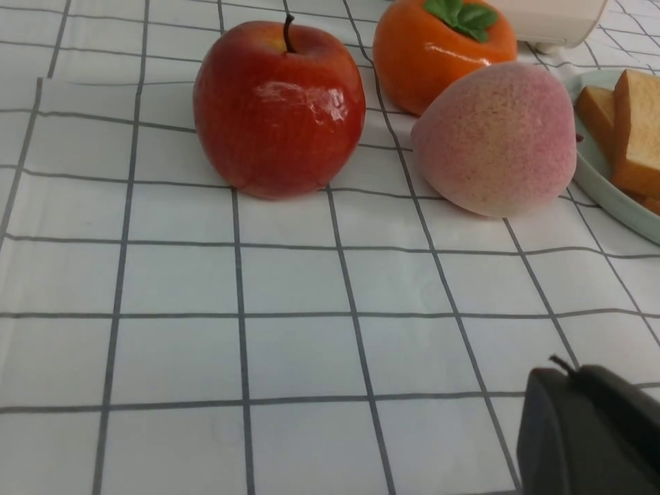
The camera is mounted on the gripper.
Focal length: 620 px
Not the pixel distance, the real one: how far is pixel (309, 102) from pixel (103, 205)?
About 10.4 centimeters, straight-line.
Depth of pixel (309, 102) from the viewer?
Looks like 25.8 centimeters.
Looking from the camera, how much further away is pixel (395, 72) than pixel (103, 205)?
Estimated 7.8 centimeters.
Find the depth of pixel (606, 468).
Estimated at 8.0 centimeters.
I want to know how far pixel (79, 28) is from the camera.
Somewhere near 37.8 centimeters.
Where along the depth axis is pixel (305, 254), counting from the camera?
Depth: 28.6 centimeters.
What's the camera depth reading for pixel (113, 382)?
Pixel (113, 382) sits about 21.9 centimeters away.
